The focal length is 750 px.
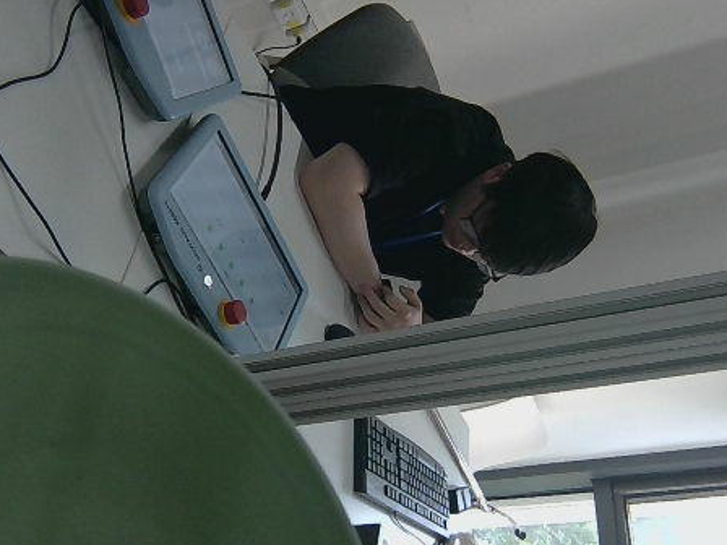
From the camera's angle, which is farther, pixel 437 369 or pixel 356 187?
pixel 356 187

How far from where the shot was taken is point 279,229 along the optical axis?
1.16 meters

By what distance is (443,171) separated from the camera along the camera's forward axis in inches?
55.05

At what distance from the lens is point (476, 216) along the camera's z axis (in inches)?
53.84

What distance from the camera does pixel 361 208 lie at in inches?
51.21

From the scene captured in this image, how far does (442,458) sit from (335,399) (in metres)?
1.22

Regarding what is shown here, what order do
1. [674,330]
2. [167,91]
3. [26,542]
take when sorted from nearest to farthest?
1. [26,542]
2. [674,330]
3. [167,91]

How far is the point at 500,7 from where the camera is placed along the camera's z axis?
2495 mm

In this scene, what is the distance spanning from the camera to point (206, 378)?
0.20 meters

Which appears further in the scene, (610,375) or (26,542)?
(610,375)

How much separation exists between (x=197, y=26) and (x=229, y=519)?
2.958 ft

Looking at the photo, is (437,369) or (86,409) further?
(437,369)

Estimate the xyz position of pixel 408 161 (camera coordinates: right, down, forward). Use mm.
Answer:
(78, -194, 1331)

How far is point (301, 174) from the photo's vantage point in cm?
127.3

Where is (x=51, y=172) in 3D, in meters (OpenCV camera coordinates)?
(-0.304, -0.097, 0.725)

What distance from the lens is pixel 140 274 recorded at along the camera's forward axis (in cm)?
82.3

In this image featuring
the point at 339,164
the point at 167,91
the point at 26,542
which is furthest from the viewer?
the point at 339,164

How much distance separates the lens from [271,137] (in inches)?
47.13

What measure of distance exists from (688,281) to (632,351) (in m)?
0.05

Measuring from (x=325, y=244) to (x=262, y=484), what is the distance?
3.662 ft

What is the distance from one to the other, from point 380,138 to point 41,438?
115.3 centimetres

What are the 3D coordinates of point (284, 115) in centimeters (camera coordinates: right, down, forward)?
(-13.1, -26.0, 125.8)
